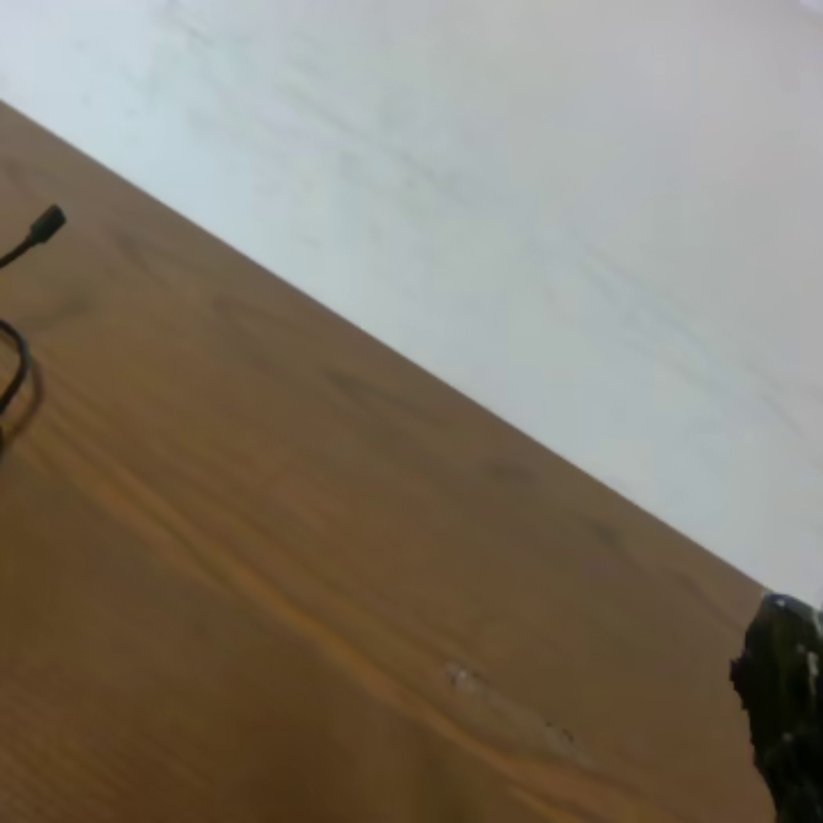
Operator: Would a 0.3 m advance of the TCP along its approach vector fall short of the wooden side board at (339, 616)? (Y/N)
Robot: N
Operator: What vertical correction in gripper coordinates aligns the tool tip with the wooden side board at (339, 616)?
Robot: down by 0.163 m
